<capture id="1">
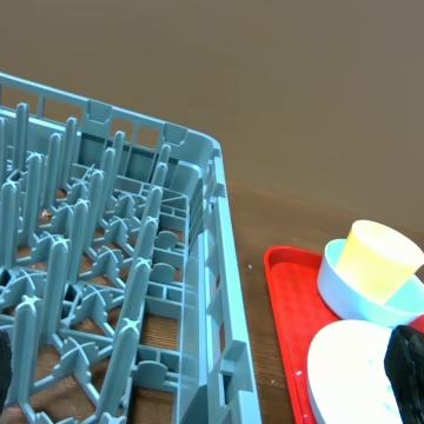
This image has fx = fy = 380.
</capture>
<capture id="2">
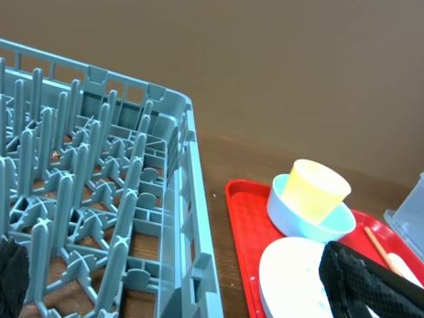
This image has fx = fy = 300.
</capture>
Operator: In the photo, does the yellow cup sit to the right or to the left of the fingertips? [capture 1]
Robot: Right
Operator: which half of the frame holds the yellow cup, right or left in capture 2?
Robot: Right
